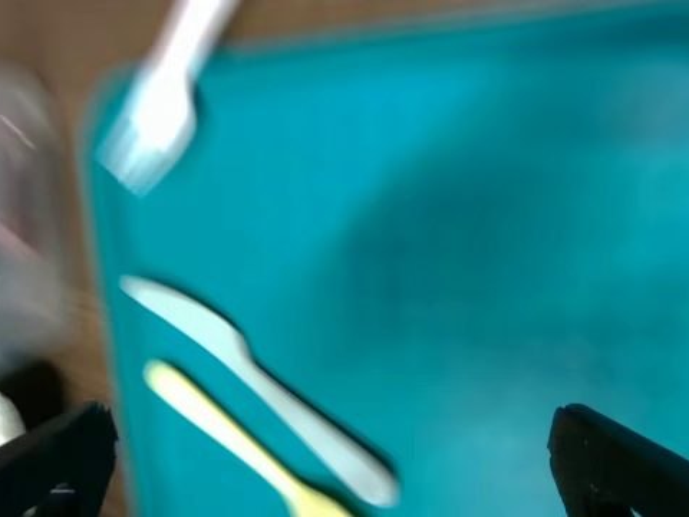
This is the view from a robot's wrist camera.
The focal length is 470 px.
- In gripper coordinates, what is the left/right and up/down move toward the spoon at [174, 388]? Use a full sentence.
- Aligning the claw with the spoon at [174, 388] in the end effector's frame takes 3.6 in left and 4.3 in down.
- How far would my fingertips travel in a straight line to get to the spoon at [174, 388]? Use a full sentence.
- Distance from the claw tips to the spoon at [174, 388] is estimated at 7.9 in.
